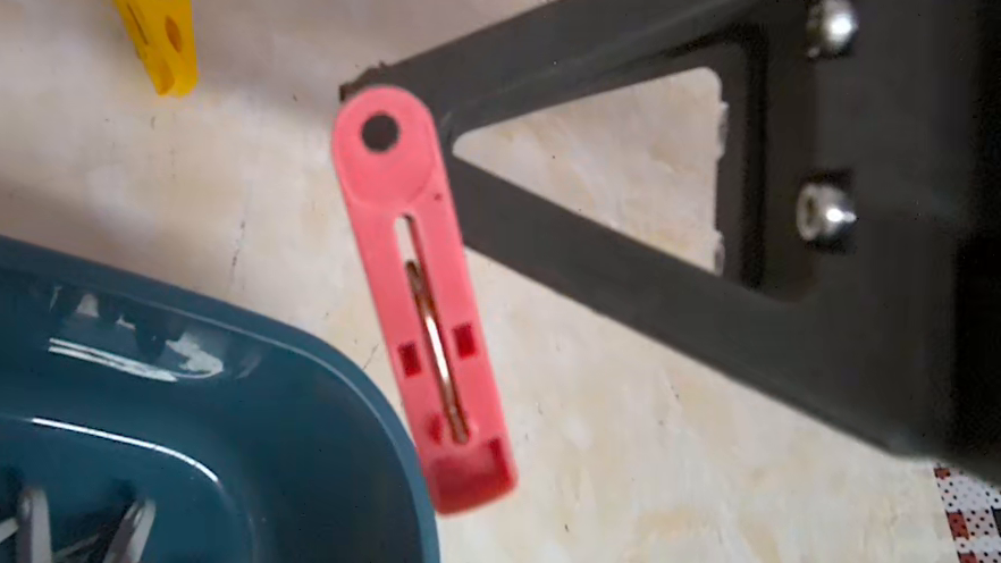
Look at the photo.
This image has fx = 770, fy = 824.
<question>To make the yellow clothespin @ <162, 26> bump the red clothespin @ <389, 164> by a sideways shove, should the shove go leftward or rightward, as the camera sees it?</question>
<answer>rightward</answer>
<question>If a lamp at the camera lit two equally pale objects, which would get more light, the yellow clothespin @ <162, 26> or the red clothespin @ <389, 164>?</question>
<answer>the red clothespin</answer>
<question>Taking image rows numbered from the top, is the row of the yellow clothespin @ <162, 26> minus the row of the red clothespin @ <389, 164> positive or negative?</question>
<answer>negative</answer>
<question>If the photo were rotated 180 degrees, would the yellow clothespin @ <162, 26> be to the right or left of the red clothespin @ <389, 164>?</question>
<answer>right</answer>
